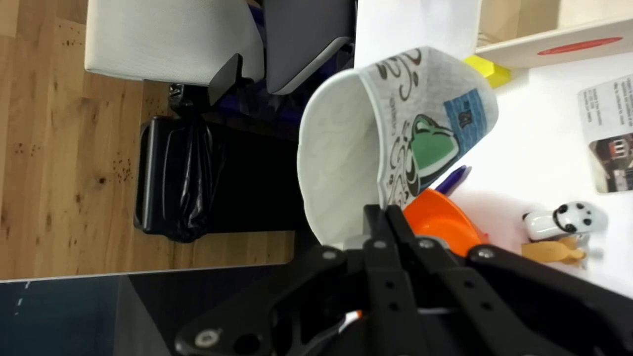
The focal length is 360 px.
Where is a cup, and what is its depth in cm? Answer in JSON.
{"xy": [401, 112], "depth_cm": 15.8}
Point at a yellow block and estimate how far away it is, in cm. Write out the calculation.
Location: (495, 73)
Edges: (475, 55), (505, 83)
Size in pixels = sqrt((505 - 475)^2 + (83 - 55)^2) = 41 px
Physical size ≈ 3.8 cm
Distance = focal length * physical size / size in pixels = 360 * 3.8 / 41 = 33.4 cm
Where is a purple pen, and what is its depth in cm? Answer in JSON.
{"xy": [453, 178], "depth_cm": 36.8}
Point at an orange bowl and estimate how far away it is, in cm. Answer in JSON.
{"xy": [436, 219], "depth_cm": 39.4}
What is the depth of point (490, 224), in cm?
34.8
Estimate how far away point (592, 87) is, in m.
0.284
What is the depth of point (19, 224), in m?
1.340
